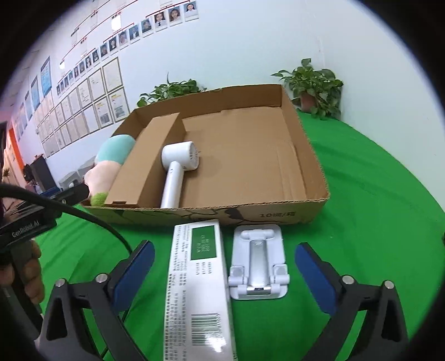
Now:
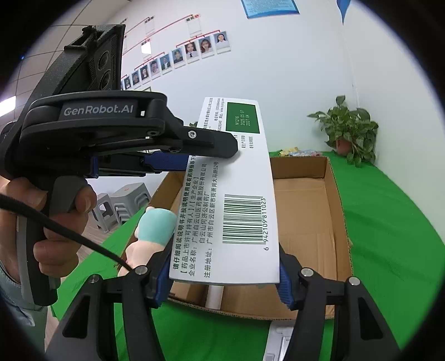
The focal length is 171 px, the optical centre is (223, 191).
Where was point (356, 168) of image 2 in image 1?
[321, 120]
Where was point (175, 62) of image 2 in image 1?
[144, 31]
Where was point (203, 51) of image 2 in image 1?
[172, 20]
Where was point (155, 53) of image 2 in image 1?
[125, 25]
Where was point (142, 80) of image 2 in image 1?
[110, 51]
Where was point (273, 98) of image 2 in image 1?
[238, 60]
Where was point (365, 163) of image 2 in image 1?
[330, 118]
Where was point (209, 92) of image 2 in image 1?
[176, 57]
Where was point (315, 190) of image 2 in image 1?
[272, 115]
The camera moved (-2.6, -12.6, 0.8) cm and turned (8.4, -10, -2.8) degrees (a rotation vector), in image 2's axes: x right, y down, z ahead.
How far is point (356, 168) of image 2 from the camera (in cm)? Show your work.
In image 1: (321, 120)
Lens distortion: too large to triangulate
Estimated depth ≈ 66.5 cm
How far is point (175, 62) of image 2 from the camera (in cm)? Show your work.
In image 1: (144, 31)
Lens distortion: too large to triangulate
Estimated depth ≈ 104.5 cm
